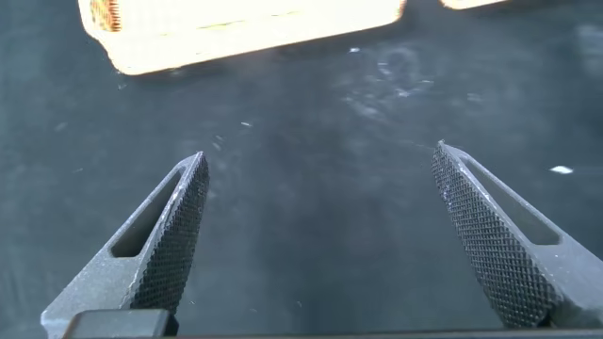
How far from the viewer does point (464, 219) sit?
3.88 inches

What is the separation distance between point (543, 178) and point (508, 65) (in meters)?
0.172

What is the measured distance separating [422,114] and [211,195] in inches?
11.47

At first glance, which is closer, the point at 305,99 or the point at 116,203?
the point at 116,203

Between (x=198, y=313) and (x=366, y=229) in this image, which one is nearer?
(x=198, y=313)

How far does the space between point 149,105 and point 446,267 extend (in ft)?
1.322

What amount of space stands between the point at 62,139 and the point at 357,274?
0.372 m

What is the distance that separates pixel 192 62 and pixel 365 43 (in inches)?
9.37

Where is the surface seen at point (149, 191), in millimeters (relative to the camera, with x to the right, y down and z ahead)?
(-165, 26, 343)

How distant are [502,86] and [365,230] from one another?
299mm

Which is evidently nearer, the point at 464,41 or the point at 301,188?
the point at 301,188

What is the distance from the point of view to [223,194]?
350 millimetres

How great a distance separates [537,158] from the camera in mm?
405

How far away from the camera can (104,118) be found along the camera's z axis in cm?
36.3

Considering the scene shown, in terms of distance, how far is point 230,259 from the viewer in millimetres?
328

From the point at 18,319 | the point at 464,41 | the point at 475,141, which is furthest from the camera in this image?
the point at 464,41

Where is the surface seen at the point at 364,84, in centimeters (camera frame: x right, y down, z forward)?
(9.3, -11.4, 41.1)

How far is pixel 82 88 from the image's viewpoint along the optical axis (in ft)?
1.215

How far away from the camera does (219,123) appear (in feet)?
1.232

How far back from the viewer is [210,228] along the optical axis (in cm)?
33.6

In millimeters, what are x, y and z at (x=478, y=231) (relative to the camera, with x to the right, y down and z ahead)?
(55, 19, 92)

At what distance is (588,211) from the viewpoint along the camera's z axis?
1.278ft

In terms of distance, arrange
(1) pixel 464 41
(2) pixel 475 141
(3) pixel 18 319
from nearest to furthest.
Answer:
(3) pixel 18 319
(2) pixel 475 141
(1) pixel 464 41
